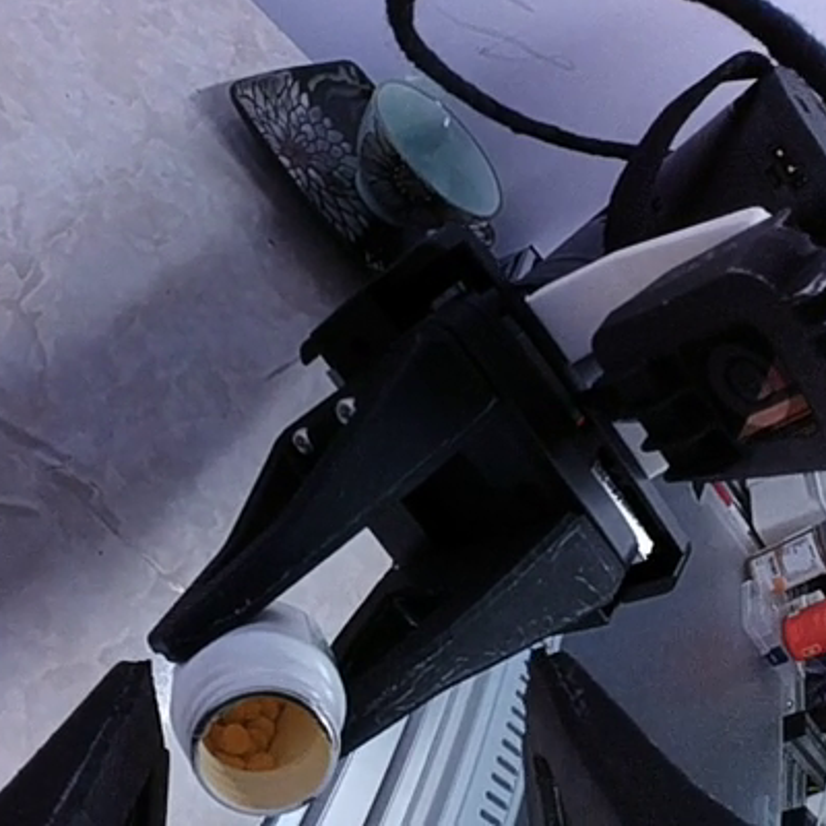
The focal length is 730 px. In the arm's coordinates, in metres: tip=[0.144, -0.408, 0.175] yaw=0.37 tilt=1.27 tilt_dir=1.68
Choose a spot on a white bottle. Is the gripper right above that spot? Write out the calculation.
White bottle: at (271, 665)
Spot straight below the gripper: (317, 699)
Error right in the image: about -0.004 m
Error up in the image: about 0.006 m
Image right, in the arm's axes = (cos(yaw), sin(yaw)) = (cos(0.37), sin(0.37)) = (0.932, 0.362)
Image up, in the arm's axes = (-sin(yaw), cos(yaw)) = (-0.362, 0.932)
Move = error right * image right + error up * image up = -0.004 * (0.932, 0.362) + 0.006 * (-0.362, 0.932) = (-0.006, 0.004) m
New position = tip + move = (0.144, -0.408) + (-0.006, 0.004) = (0.138, -0.404) m
Length of the move = sqrt((-0.006)^2 + 0.004^2) = 0.007 m
Lined up (within 0.02 m)? 0.007 < 0.02, so yes
